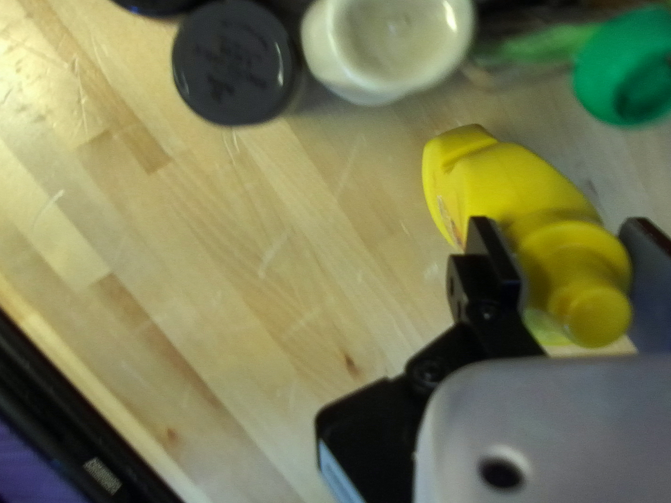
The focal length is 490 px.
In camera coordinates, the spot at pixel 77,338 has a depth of 33cm.
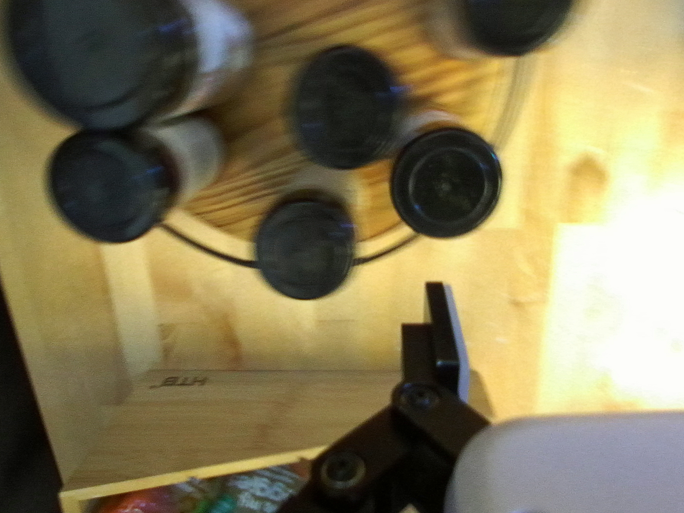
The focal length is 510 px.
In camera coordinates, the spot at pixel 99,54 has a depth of 17cm.
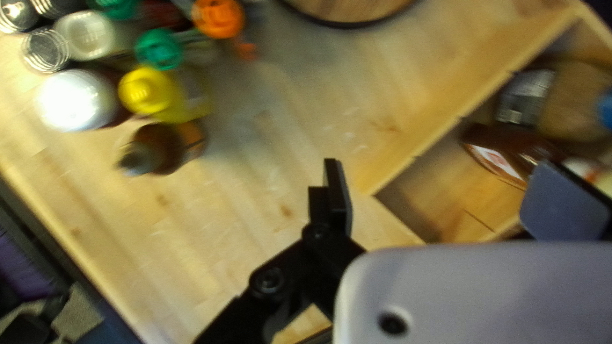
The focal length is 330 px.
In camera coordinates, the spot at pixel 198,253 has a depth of 48cm.
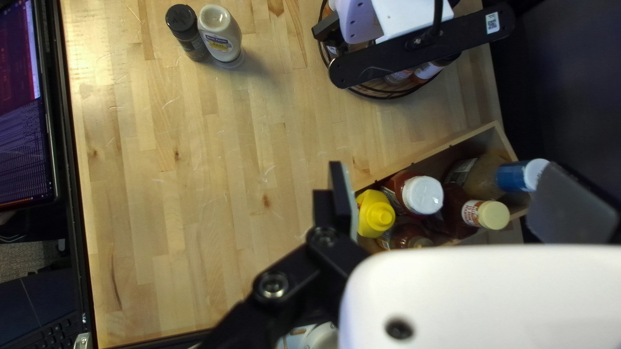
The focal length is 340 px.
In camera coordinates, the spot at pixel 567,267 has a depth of 8cm.
